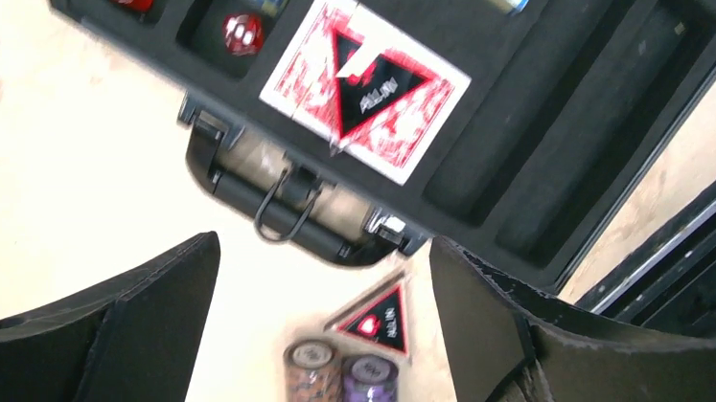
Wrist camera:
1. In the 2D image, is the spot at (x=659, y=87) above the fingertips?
yes
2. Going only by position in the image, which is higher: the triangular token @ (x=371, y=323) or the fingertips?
the fingertips
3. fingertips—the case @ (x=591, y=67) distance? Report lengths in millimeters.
184 mm
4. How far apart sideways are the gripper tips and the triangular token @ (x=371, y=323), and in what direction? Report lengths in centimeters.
right 2.7 cm
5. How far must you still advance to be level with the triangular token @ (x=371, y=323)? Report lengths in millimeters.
38 mm
